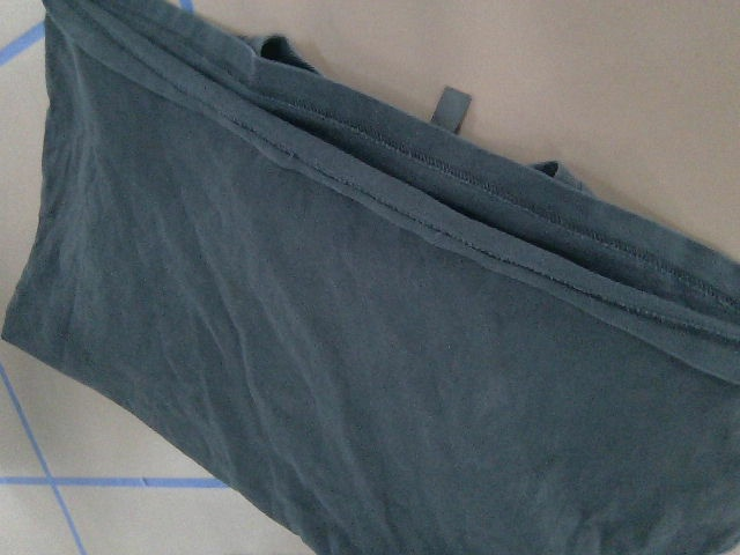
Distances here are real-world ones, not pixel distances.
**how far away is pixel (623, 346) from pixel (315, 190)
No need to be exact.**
Straight line: 20cm.

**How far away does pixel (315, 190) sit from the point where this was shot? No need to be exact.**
It's roughly 34cm from the lens.

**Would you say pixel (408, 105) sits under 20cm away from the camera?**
nope

